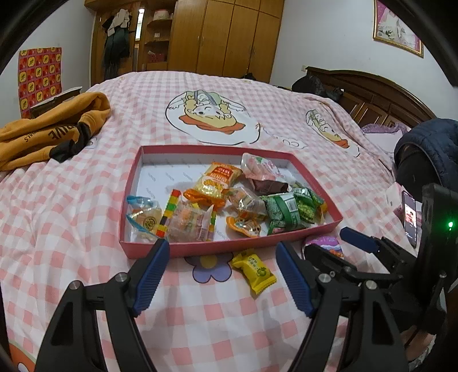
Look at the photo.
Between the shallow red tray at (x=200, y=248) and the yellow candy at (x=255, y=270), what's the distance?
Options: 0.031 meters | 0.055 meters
0.055 meters

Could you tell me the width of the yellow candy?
0.023 meters

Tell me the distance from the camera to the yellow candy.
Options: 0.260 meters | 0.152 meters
0.152 meters

